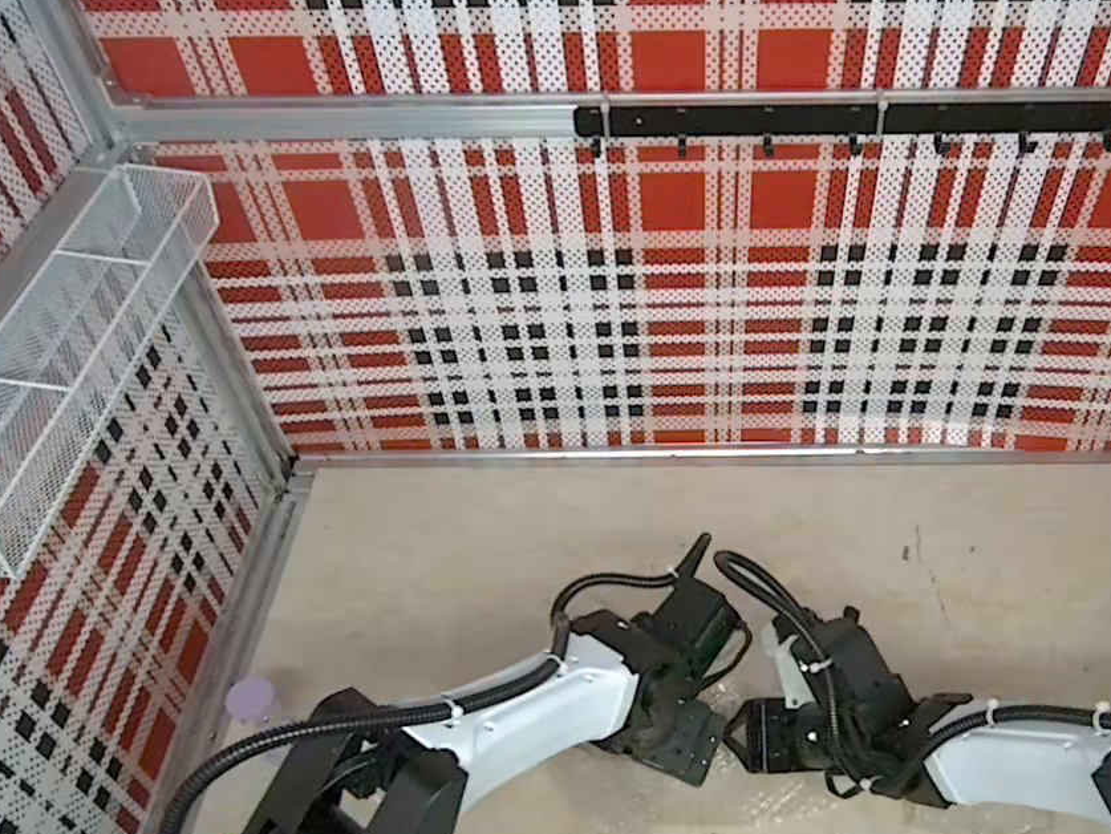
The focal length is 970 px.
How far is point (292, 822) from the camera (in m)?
0.503
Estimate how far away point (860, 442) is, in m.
1.277
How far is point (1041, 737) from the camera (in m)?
0.599
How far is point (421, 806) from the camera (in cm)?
48.2
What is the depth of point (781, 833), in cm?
92.3
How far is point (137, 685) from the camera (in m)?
0.979
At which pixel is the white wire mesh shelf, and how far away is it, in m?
(74, 327), 0.815 m
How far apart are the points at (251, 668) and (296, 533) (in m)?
0.196
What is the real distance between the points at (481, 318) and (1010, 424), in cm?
67.5
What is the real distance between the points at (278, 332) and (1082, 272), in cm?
91.7
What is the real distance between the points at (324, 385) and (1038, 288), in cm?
85.3
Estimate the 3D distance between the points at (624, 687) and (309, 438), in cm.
80.5
